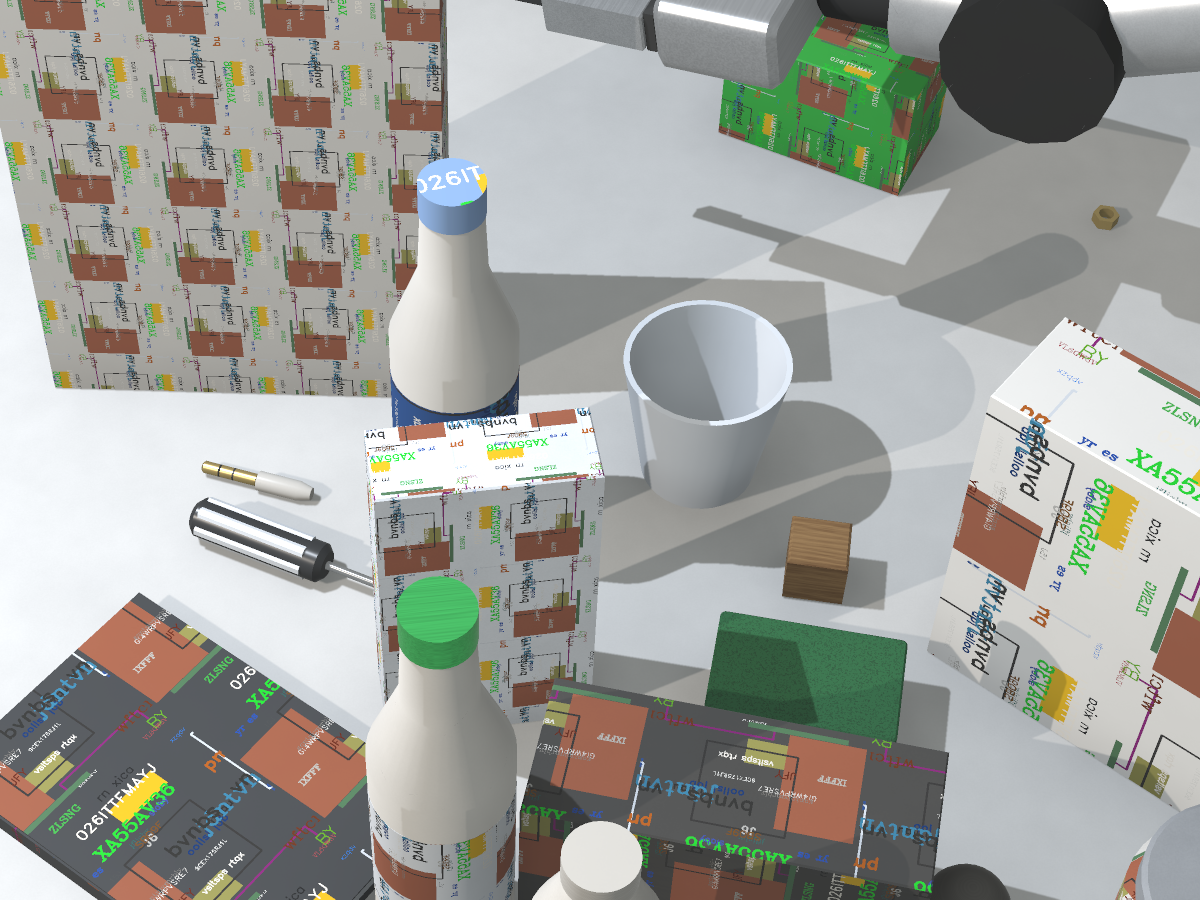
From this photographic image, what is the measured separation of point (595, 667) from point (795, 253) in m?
0.30

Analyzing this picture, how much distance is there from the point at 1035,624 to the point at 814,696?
0.11 metres

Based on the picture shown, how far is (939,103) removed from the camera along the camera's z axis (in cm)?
134.9

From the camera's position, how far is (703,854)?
0.95m

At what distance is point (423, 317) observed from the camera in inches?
40.82

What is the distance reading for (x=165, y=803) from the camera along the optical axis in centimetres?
104.6

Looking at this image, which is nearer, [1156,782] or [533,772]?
[533,772]

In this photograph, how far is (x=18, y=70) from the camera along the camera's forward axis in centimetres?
105.4

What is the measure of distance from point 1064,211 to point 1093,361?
0.35 m

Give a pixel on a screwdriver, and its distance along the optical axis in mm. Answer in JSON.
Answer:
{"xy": [266, 541], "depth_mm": 1134}

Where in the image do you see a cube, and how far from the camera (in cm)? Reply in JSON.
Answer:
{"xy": [817, 560], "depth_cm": 112.7}

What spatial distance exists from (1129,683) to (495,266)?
435mm

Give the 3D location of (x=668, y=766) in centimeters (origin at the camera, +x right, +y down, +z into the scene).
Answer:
(2.9, 13.2, 97.5)

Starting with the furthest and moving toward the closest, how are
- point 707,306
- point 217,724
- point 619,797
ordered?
point 707,306 → point 217,724 → point 619,797

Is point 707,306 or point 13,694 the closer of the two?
point 13,694

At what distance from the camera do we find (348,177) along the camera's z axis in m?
1.10

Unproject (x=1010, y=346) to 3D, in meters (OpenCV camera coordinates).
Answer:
(0.223, -0.056, 1.264)

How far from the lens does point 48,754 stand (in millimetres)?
1060

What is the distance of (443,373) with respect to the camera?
1047mm
